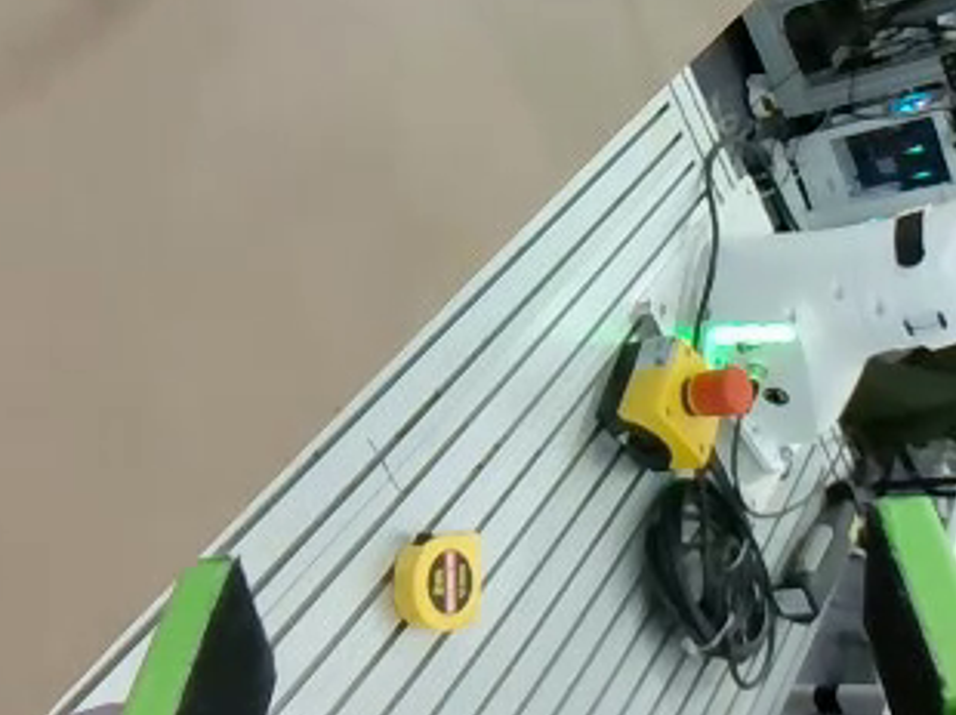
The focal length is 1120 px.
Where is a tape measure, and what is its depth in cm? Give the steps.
Position in the image: (436, 574)
Edges: (436, 537), (436, 630)
Size in pixels = 630 - 537 = 93 px
Actual size ≈ 5.7 cm
Depth = focal length * actual size / size in pixels = 1120 * 5.7 / 93 = 68.6 cm
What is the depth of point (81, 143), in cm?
39.1
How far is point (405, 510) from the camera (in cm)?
68.3
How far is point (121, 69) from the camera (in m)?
0.410
